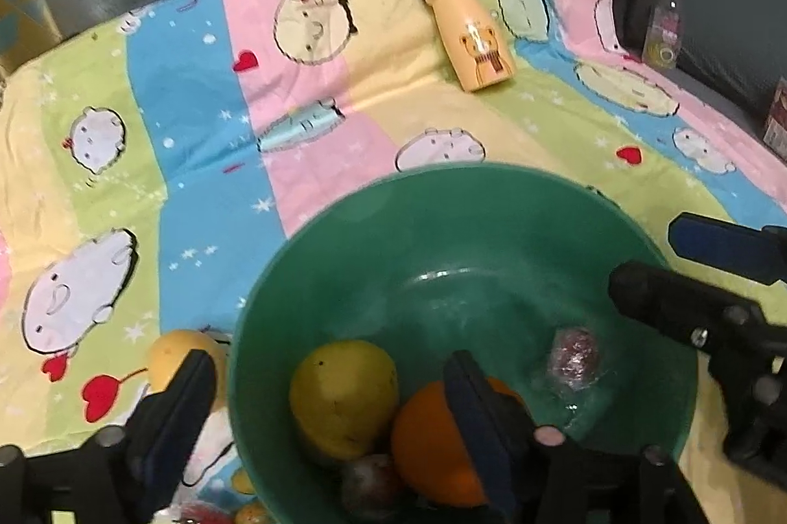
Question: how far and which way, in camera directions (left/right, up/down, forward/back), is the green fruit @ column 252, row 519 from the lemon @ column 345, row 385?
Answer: left: 48 mm, down: 80 mm, back: 4 mm

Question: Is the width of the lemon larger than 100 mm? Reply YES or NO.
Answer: NO

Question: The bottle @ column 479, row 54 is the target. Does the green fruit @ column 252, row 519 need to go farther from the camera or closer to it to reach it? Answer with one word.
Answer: farther

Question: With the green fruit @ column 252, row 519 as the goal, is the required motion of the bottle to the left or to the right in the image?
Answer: left

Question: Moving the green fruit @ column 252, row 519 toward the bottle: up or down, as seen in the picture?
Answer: up

